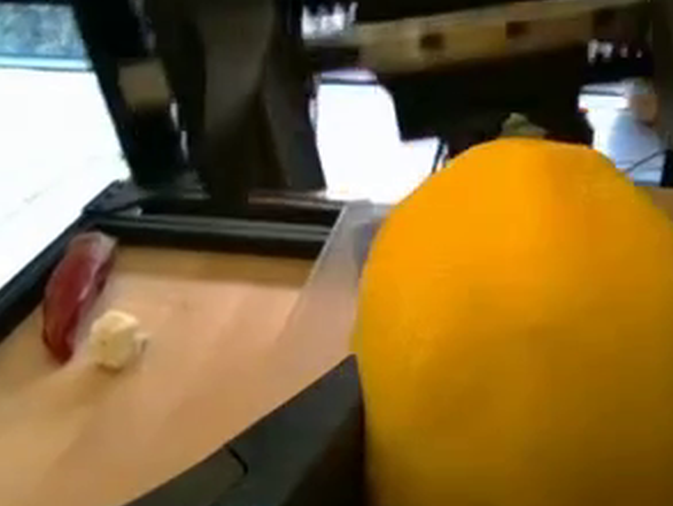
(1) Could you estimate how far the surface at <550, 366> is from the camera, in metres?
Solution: approximately 0.072 m
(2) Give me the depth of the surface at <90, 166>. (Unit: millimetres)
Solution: approximately 2875 mm
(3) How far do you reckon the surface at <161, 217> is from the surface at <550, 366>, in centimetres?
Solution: approximately 62.7 cm
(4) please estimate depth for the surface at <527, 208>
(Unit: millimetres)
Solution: approximately 78 mm
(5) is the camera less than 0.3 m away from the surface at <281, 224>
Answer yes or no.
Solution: no
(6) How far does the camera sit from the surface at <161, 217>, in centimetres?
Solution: approximately 67.5 cm
